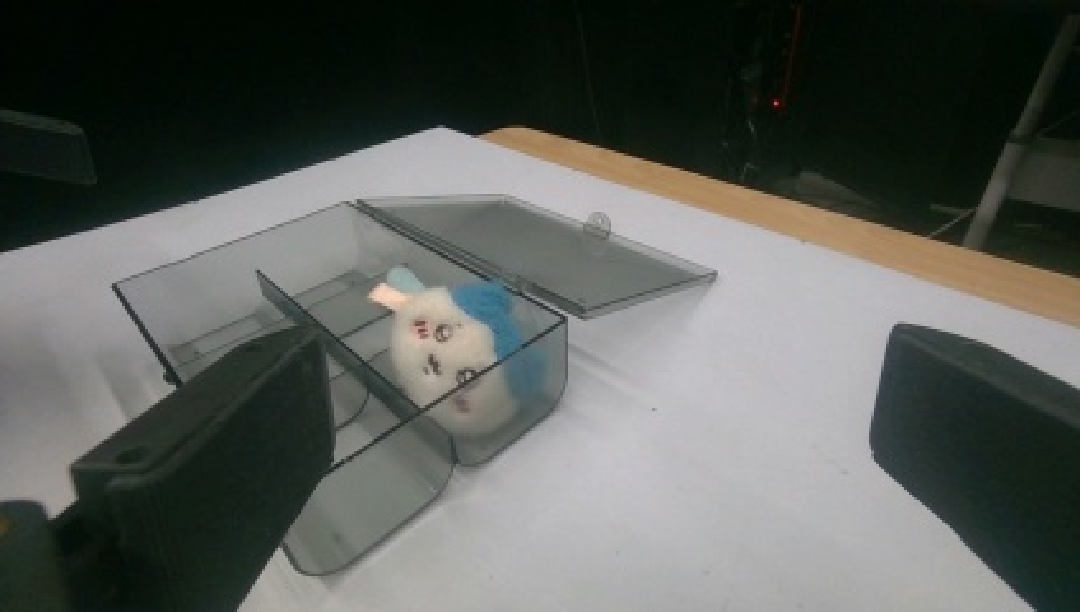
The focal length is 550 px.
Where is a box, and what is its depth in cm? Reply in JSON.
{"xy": [291, 276], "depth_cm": 32.0}
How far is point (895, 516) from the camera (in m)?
0.191
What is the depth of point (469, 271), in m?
0.256
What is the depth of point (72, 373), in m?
0.276
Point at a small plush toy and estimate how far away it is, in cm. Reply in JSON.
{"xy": [454, 332], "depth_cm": 21.8}
